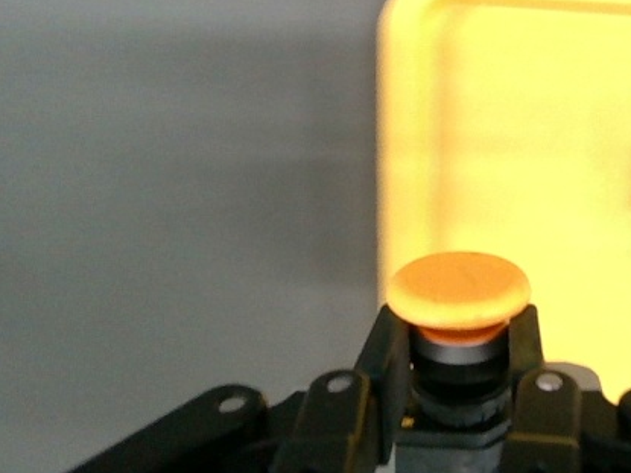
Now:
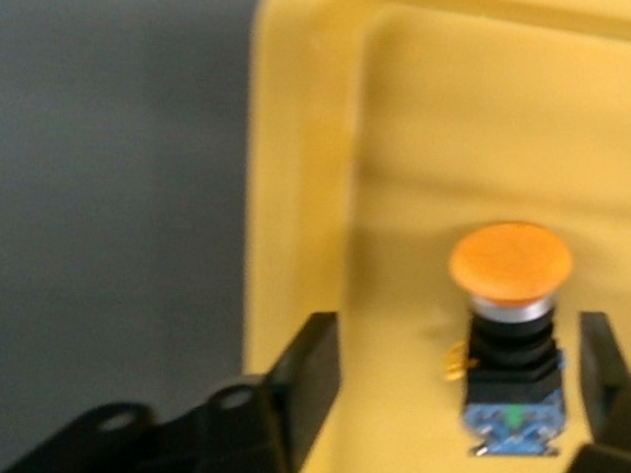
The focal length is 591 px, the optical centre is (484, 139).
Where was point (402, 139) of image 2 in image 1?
[461, 82]
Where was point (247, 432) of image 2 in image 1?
on the gripper
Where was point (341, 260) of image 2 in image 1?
[430, 160]
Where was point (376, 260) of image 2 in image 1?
[450, 159]
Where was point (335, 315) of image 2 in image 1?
on the gripper
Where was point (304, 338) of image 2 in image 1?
on the gripper
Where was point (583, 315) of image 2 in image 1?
on the gripper
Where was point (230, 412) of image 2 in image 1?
on the gripper
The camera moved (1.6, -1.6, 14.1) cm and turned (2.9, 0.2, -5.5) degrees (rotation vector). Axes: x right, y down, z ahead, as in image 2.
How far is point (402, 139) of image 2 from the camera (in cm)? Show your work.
Match in image 1: (461, 82)
Lens distortion: small
Without the rotation = (461, 82) rotated by (-2.9, -0.2, 5.5) degrees = (463, 110)
Shift in x = 463 - 402 = 61 px
Pixels from centre = 463 - 484 = -21 px
Depth = (focal length * move right - pixels from centre * move ahead) / shift = (591 * 1.6 - (-21) * 14.1) / 61 = (945.6 - (-296.1)) / 61 = 1241.7 / 61 = 20.4 cm
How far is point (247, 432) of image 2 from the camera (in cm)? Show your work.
Match in image 1: it moves with the camera, so can't triangulate
Depth: about 10.1 cm
